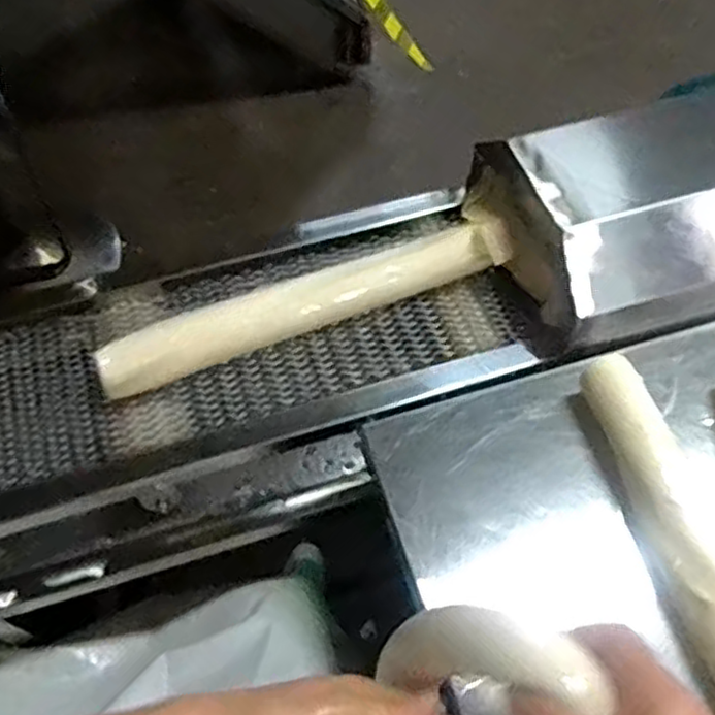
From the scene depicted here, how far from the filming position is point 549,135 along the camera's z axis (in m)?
0.605

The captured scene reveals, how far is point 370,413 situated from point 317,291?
114 mm

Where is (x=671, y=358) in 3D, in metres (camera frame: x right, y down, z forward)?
(0.260, 0.001, 0.612)

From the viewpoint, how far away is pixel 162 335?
596 mm

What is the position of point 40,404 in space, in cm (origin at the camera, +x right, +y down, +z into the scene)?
(-26.8, 4.0, 62.9)

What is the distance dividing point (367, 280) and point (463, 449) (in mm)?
166

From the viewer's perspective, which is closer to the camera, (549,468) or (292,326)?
(549,468)

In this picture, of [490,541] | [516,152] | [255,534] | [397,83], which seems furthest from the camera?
[397,83]

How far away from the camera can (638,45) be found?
89.28 inches

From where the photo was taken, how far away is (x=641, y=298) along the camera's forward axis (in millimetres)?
593

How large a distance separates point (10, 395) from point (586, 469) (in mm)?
478

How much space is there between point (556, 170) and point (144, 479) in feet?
1.334

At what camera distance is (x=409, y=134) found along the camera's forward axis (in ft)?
6.722

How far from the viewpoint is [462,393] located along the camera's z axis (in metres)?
0.605

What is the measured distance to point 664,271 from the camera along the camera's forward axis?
0.589m

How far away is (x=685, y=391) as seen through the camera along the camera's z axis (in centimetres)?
60.0

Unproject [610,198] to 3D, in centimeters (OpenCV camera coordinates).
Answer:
(19.8, -12.4, 57.5)

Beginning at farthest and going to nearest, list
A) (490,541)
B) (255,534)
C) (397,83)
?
(397,83) > (255,534) > (490,541)

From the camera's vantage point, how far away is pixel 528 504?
555 mm

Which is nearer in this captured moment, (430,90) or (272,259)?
(272,259)

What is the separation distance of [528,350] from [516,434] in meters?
0.081

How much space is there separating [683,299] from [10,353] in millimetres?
579

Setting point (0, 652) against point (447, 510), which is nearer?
point (447, 510)
